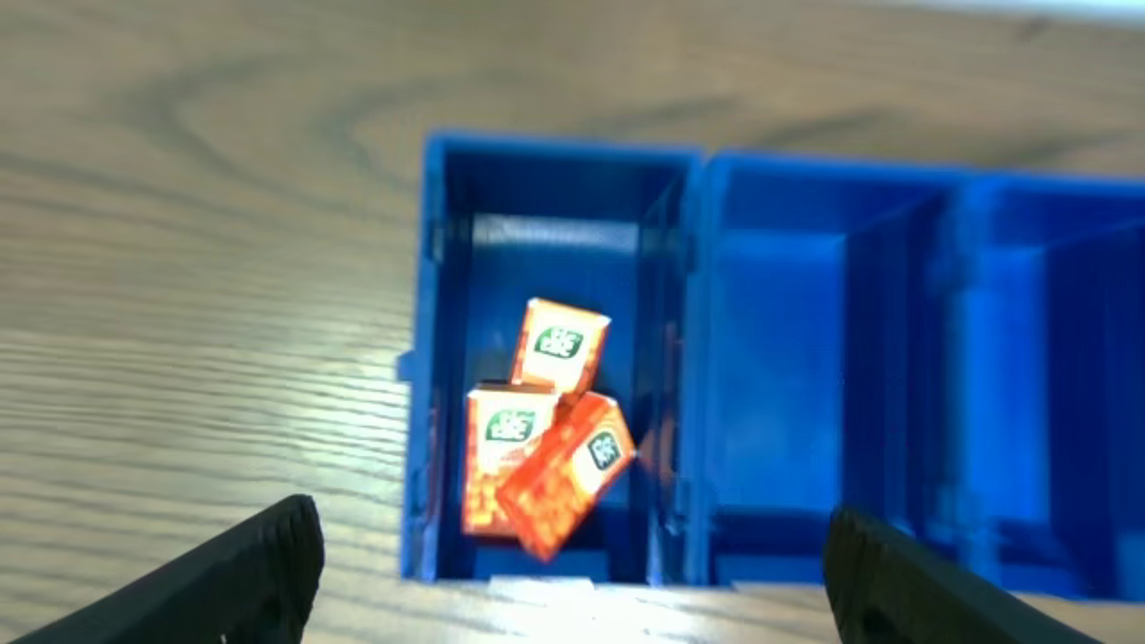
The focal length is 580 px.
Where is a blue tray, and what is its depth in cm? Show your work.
Position in the image: (877, 347)
Edge pixels: (769, 580), (782, 158)
Span in the image = sqrt((782 - 769)^2 + (580 - 158)^2) = 422 px
Physical span ≈ 17.5 cm
Depth = focal length * physical span / span in the image = 580 * 17.5 / 422 = 24.1 cm
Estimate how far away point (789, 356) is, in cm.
28.5
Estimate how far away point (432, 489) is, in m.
0.20
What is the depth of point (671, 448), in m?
0.21
